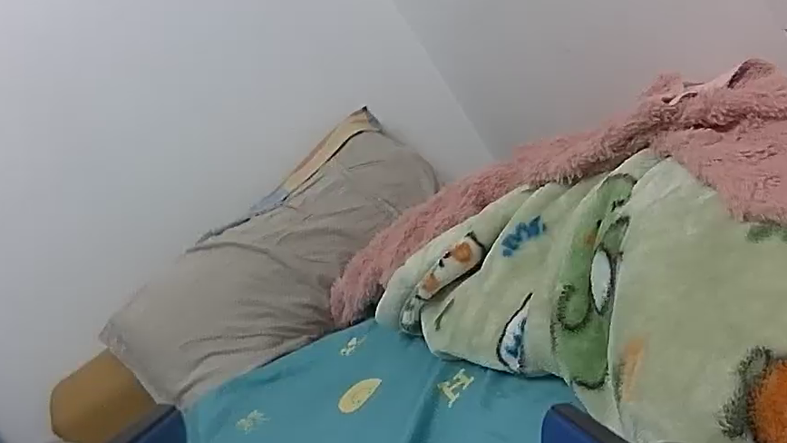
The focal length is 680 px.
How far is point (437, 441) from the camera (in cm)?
66.9
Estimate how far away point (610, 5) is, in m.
0.772
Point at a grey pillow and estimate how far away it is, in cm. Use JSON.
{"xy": [239, 300], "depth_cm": 116.7}
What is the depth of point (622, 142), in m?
0.594
